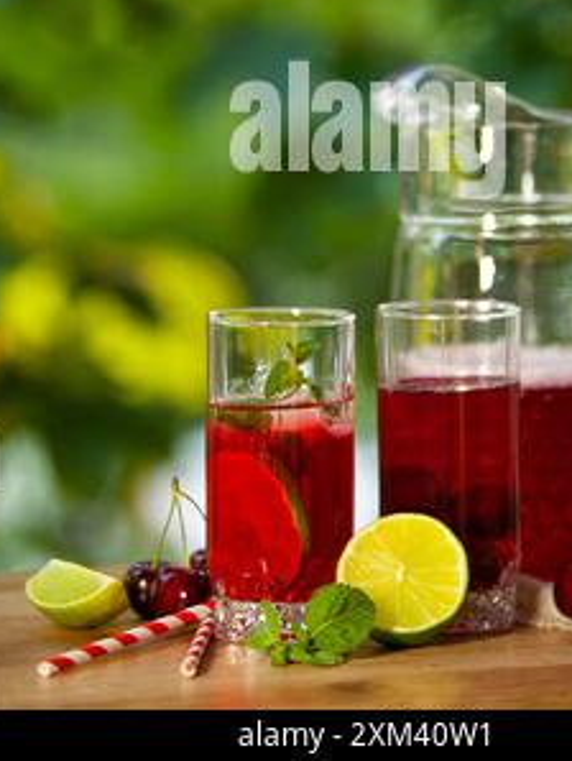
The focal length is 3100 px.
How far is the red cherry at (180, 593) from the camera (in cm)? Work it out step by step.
Endpoints: (169, 564), (169, 614)
Real size ≈ 2.1 cm
Size in the image = 614 - 564 = 50 px
Distance from the camera = focal length · real size / size in the image = 3100 · 2.1 / 50 = 130.2 cm
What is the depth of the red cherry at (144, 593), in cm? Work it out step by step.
Endpoints: (142, 561), (142, 620)
Real size ≈ 2.6 cm
Size in the image = 620 - 561 = 59 px
Distance from the camera = focal length · real size / size in the image = 3100 · 2.6 / 59 = 136.6 cm
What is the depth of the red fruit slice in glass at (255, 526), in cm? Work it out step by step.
Endpoints: (253, 456), (253, 600)
Real size ≈ 6.0 cm
Size in the image = 600 - 456 = 144 px
Distance from the camera = focal length · real size / size in the image = 3100 · 6.0 / 144 = 129.2 cm
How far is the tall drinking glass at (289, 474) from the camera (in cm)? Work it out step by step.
Endpoints: (240, 308), (240, 640)
Real size ≈ 13.8 cm
Size in the image = 640 - 308 = 332 px
Distance from the camera = focal length · real size / size in the image = 3100 · 13.8 / 332 = 128.9 cm
